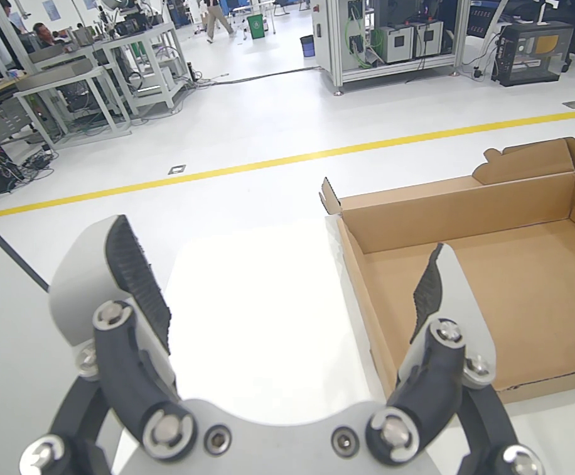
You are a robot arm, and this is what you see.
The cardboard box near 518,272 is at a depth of 0.3 meters.
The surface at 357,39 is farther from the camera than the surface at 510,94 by 0.4 meters.
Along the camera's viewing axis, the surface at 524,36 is 2.2 meters out.
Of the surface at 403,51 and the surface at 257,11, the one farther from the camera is the surface at 257,11.
